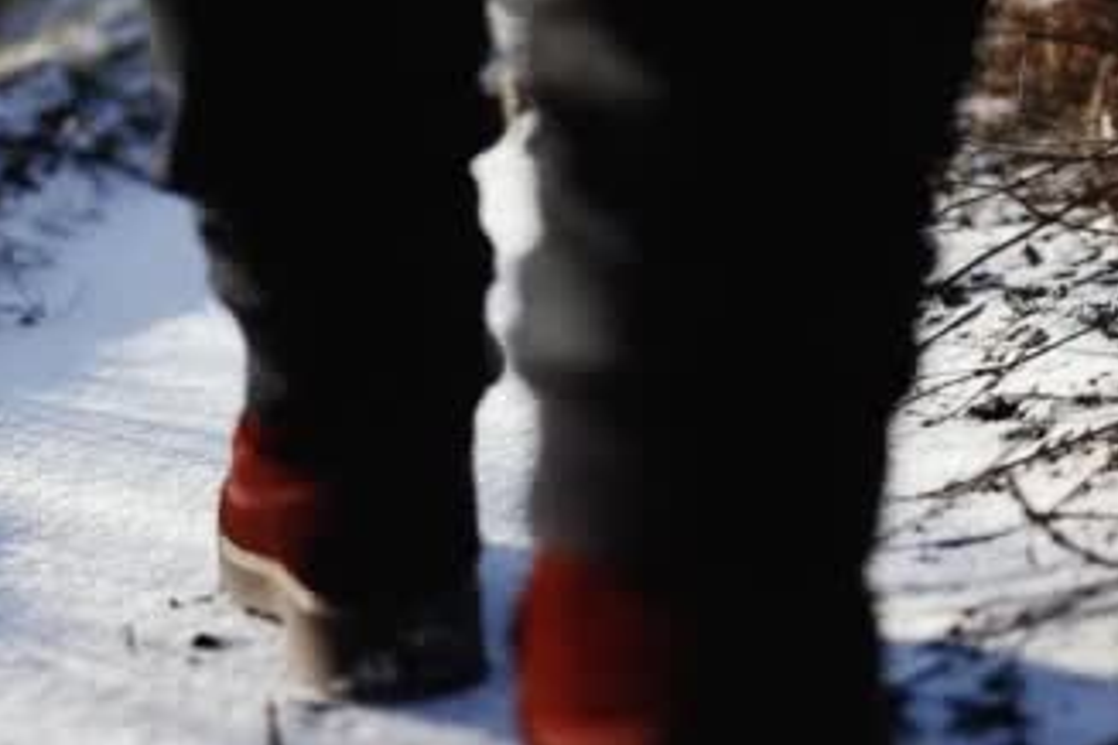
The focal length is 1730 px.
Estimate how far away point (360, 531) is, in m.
0.720
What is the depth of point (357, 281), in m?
0.711
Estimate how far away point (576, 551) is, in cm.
55.9
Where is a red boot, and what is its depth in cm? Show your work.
Position in the image: (357, 569)
Edges: (230, 473), (483, 668)
Apparent span = √((483 - 230)² + (668 - 473)²) = 319 px
Physical span ≈ 13.5 cm
Distance = focal length × physical span / apparent span = 1730 × 13.5 / 319 = 73.2 cm
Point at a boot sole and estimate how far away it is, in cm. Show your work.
Position in the image: (353, 637)
Edges: (220, 586), (483, 681)
Apparent span = √((483 - 220)² + (681 - 586)²) = 280 px
Physical span ≈ 12.0 cm
Distance = focal length × physical span / apparent span = 1730 × 12.0 / 280 = 74.1 cm
